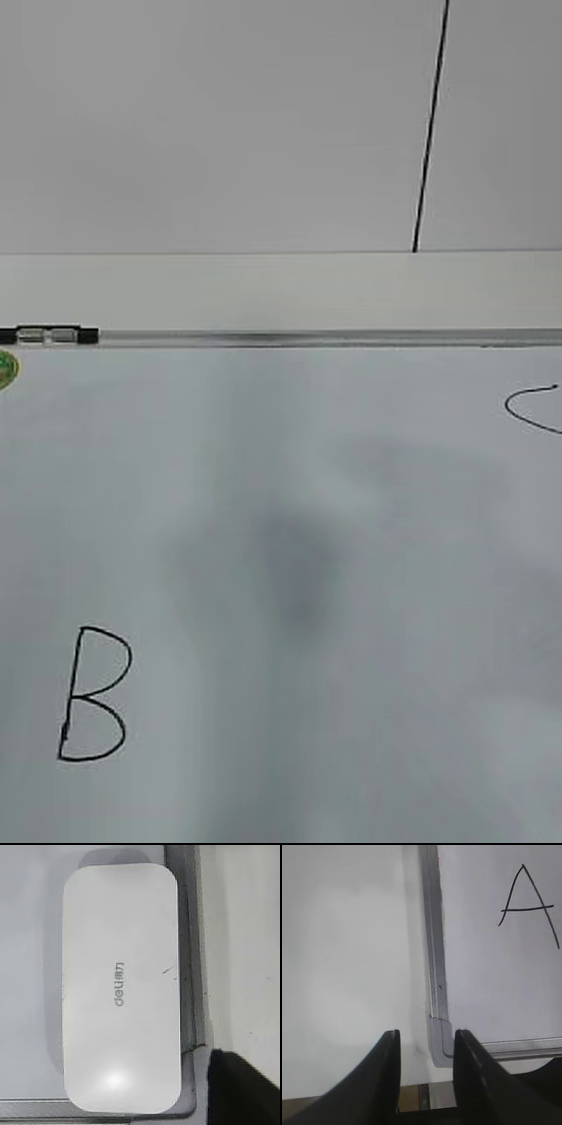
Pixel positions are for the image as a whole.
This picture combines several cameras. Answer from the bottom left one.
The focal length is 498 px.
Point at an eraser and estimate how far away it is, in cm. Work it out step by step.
Location: (120, 1016)
Edges: (121, 864), (121, 1113)
Span in the image = 1113 - 864 = 249 px
Actual span ~ 13.7 cm
Depth = focal length * actual span / span in the image = 498 * 13.7 / 249 = 27.4 cm
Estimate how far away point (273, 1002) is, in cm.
29.4
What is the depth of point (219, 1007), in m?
0.298
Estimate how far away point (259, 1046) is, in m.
0.293
